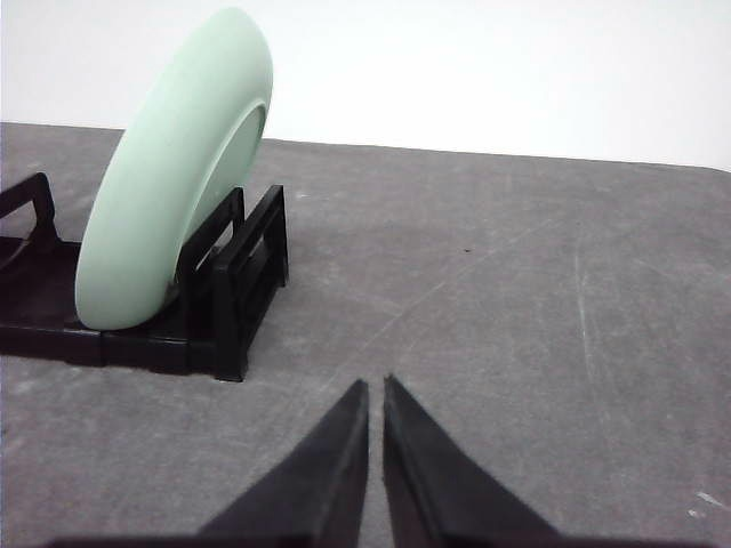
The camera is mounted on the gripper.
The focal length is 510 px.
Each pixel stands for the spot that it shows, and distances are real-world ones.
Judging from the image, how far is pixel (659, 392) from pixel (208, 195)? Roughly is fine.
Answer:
Approximately 283 mm.
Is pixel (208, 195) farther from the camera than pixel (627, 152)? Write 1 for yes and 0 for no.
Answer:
0
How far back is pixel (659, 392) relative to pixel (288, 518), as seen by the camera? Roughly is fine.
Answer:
239 mm, approximately.
